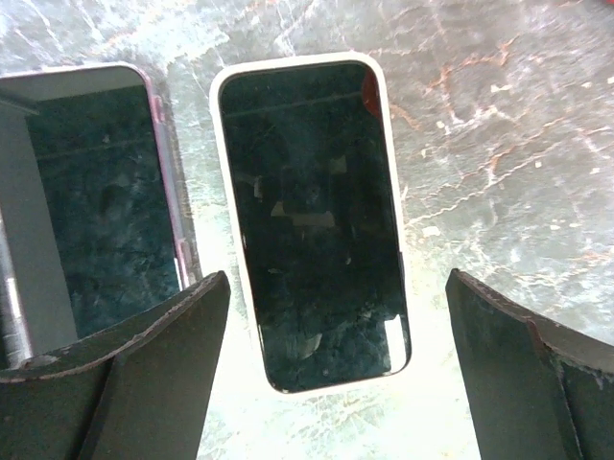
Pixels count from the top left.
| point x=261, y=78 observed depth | 19cm. |
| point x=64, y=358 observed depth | 8cm. |
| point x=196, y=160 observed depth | 19cm. |
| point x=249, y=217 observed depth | 19cm. |
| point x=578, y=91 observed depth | 19cm. |
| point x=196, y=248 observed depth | 20cm. |
